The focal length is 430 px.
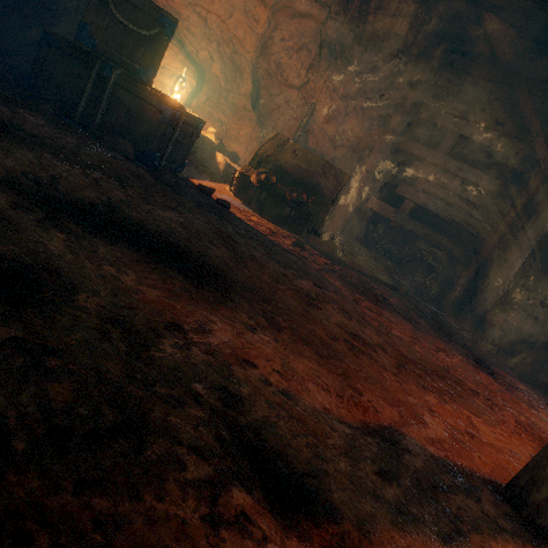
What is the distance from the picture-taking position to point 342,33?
32.1 feet

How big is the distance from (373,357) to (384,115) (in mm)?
7999

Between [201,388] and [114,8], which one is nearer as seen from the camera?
[201,388]

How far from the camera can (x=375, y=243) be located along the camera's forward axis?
10460 mm

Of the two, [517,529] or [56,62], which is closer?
[517,529]

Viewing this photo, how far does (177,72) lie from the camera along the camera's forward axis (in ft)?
27.5

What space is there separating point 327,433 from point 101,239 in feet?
5.82

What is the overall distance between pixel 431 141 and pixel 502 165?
1.63 meters

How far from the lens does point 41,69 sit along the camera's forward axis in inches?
234

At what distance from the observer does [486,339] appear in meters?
7.45

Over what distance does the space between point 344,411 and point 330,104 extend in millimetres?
8860

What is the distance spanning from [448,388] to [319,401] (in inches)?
76.6

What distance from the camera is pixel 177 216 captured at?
3.88m

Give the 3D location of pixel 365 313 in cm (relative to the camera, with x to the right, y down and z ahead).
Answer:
(98, 44, 456)

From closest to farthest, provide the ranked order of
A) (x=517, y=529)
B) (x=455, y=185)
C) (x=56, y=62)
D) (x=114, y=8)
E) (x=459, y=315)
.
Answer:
(x=517, y=529) → (x=114, y=8) → (x=56, y=62) → (x=459, y=315) → (x=455, y=185)

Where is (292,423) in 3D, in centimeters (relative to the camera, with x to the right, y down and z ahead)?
(8, 66, 186)

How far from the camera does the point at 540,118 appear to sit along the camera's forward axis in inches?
339

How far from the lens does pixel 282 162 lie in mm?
6968

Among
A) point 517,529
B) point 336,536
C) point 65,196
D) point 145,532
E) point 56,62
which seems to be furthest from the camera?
point 56,62

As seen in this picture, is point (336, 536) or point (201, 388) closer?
point (336, 536)

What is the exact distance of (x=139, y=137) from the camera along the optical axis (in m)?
5.75

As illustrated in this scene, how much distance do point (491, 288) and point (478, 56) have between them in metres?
4.70

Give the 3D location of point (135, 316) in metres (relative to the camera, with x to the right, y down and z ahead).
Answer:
(-0.63, 0.20, 2.00)
